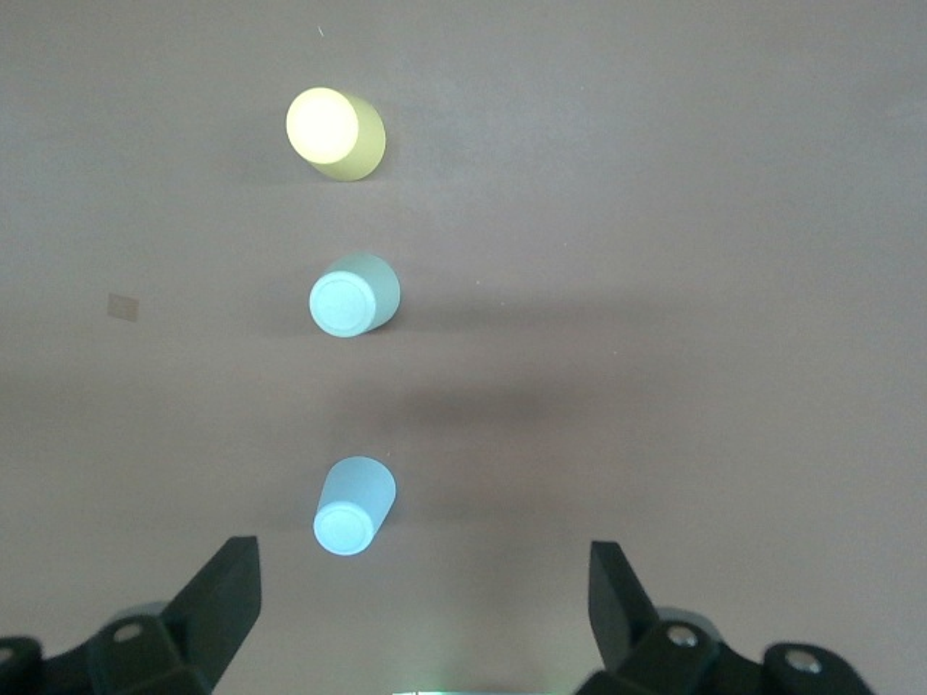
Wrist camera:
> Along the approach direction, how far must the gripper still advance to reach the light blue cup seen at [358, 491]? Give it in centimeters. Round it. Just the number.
36
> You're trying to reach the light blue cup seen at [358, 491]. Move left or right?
left
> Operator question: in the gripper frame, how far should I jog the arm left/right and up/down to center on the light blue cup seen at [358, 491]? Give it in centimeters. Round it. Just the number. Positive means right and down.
(-9, 12)
